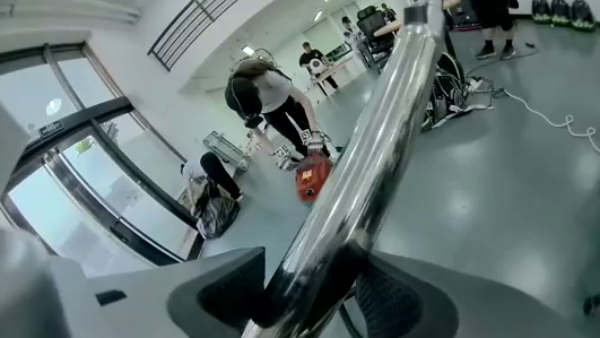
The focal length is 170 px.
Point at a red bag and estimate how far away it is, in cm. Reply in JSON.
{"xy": [313, 170], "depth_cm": 96.3}
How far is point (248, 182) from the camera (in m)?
3.030
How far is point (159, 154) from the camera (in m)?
2.451
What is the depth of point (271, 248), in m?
1.391
